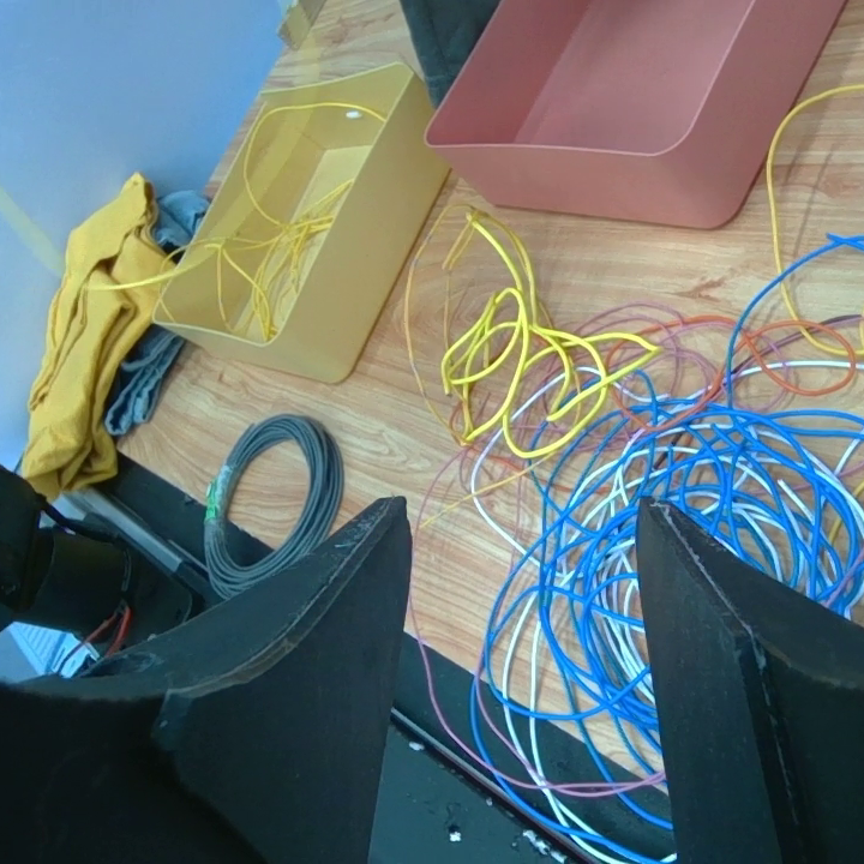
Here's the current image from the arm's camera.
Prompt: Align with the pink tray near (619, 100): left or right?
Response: I'd say right.

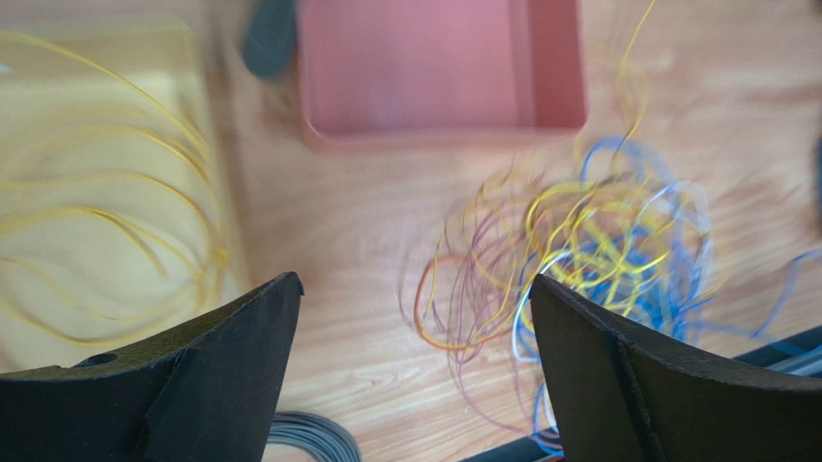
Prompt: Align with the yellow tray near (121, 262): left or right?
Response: I'd say left.

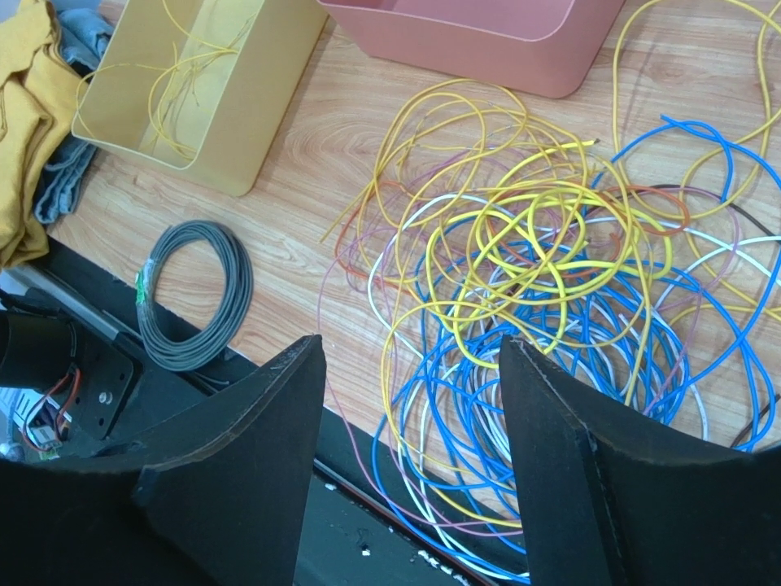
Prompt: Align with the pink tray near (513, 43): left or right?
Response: I'd say right.

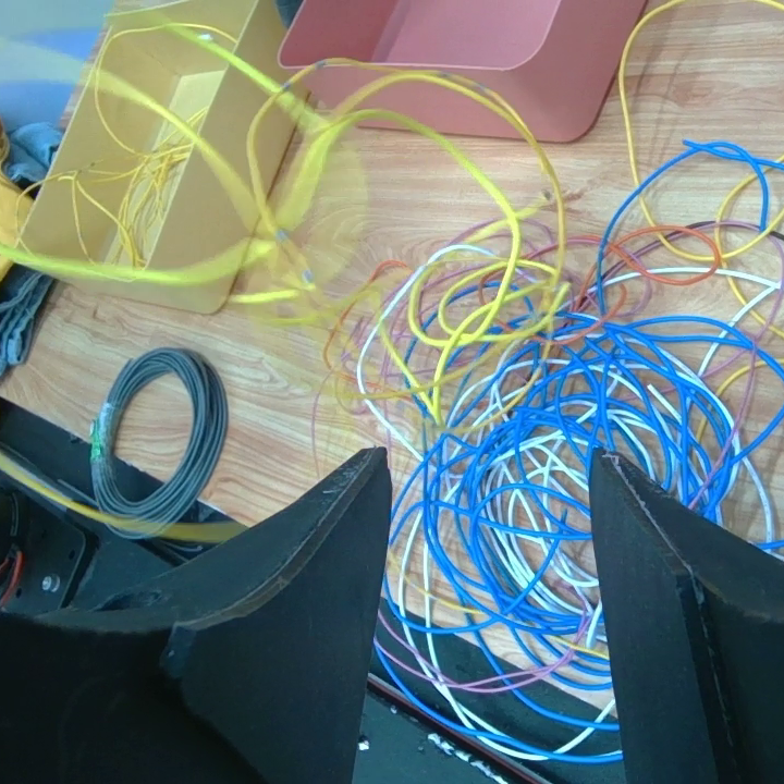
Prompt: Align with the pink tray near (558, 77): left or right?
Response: I'd say right.

